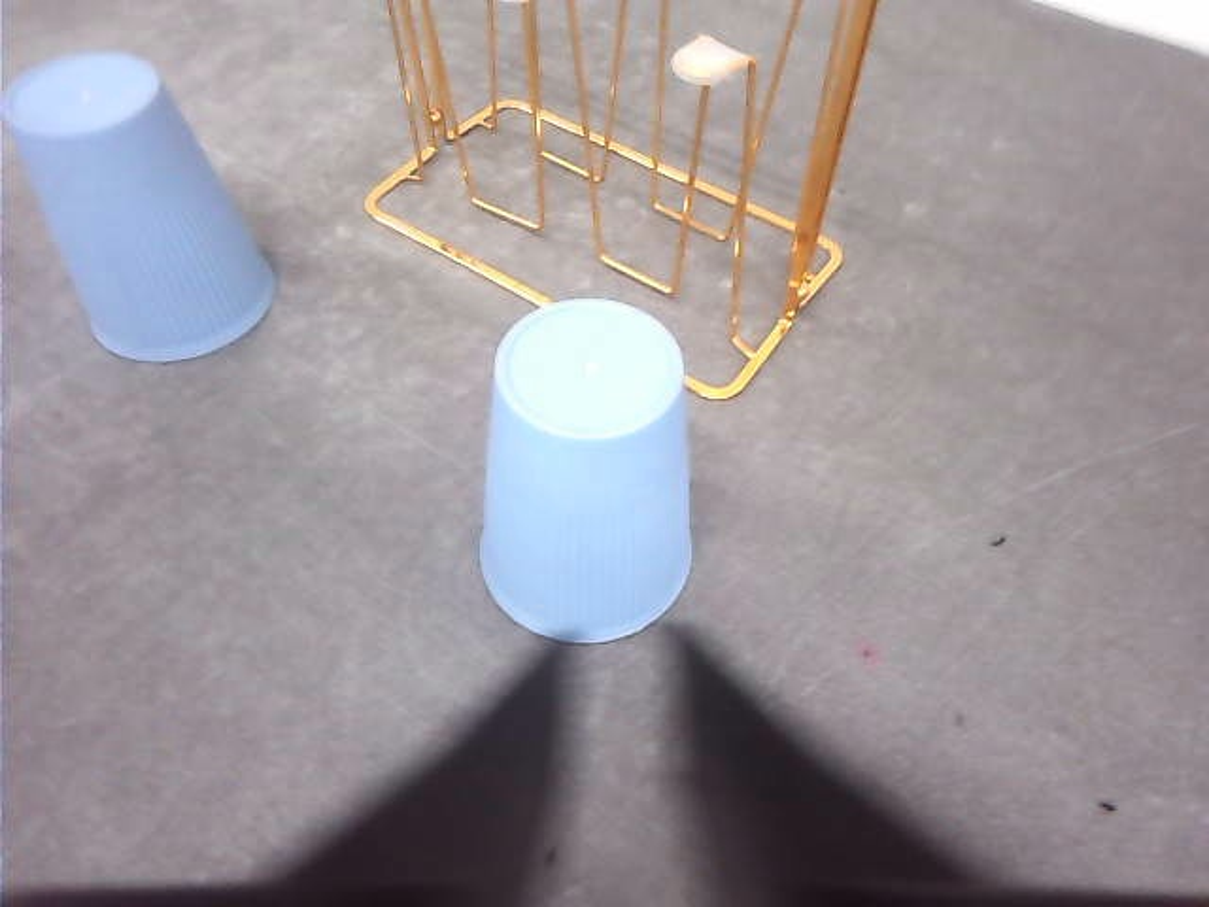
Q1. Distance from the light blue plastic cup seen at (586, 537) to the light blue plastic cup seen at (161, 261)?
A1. Approximately 226 millimetres.

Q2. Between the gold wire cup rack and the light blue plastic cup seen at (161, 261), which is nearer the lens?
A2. The light blue plastic cup.

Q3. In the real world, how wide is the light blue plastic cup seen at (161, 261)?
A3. Approximately 68 millimetres.

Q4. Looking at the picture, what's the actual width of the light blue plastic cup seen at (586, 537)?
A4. Approximately 66 millimetres.

